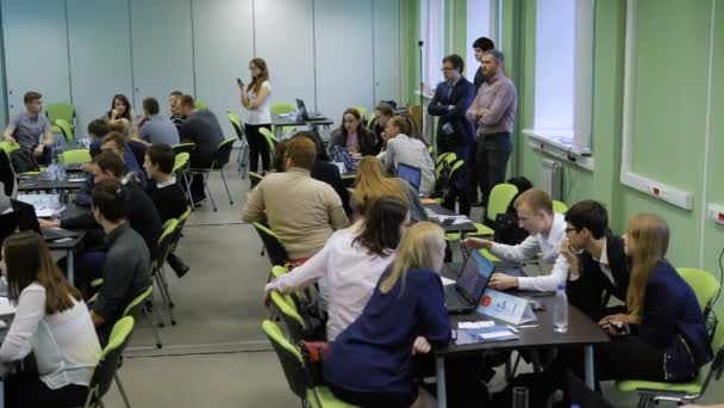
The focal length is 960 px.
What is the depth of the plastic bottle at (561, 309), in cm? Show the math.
Opposite edges: (560, 287), (560, 333)
Real span: about 18.7 cm
Span in pixels = 333 - 287 = 46 px
Distance from the camera = focal length * real span / span in pixels = 960 * 18.7 / 46 = 390.3 cm
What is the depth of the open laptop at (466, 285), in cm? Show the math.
Opposite edges: (486, 258), (449, 312)
Real span: about 28.6 cm
Span in pixels = sqrt((486 - 449)^2 + (312 - 258)^2) = 65 px
Distance from the camera = focal length * real span / span in pixels = 960 * 28.6 / 65 = 422.4 cm
